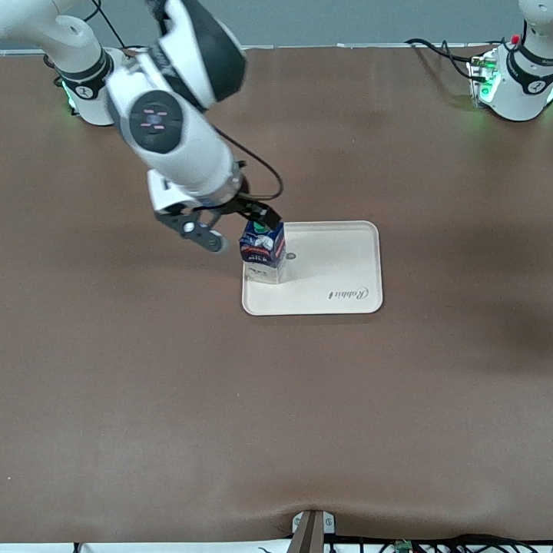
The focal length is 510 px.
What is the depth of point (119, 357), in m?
1.08
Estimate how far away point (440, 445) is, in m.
1.00
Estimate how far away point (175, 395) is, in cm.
104.8
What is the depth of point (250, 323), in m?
1.10
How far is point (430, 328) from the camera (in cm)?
108.2
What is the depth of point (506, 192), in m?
1.20
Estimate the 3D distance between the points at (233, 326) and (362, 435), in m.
0.35
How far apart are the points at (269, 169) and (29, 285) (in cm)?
61.0
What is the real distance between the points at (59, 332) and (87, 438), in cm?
24.1
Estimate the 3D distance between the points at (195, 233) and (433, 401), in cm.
60.7
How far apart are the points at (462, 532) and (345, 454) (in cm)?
25.5
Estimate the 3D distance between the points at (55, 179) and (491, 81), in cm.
109.9
